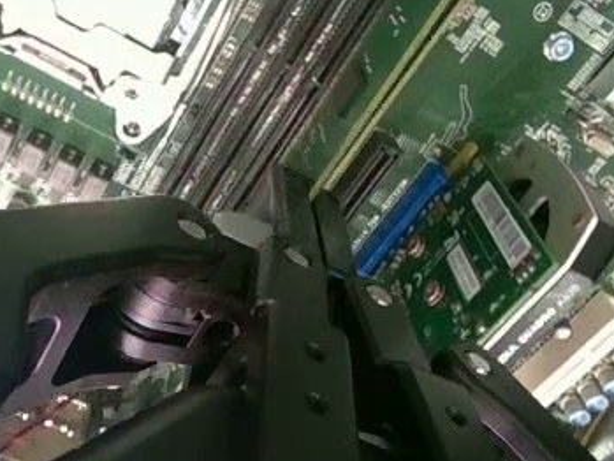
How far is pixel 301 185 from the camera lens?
0.165 meters

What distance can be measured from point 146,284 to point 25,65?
11.4 cm

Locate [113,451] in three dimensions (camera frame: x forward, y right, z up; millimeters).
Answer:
(72, -21, -24)

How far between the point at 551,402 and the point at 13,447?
0.625 ft

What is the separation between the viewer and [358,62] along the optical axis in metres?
0.182

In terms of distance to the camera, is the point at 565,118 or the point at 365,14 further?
the point at 565,118

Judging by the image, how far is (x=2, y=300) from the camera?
7.9cm

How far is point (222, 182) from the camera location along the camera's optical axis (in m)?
0.217

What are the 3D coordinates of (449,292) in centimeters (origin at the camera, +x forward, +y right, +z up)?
(18.4, 3.6, -1.6)

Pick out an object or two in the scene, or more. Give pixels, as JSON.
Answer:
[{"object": "ram", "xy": [424, 21]}]

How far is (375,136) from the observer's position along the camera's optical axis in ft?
0.689

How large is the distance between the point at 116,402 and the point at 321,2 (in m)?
0.163

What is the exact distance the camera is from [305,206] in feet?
0.512

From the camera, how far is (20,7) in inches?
7.08

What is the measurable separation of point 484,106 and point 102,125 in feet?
0.372

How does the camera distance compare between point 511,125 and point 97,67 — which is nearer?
point 97,67

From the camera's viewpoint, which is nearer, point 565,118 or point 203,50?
point 203,50

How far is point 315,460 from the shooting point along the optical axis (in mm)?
76
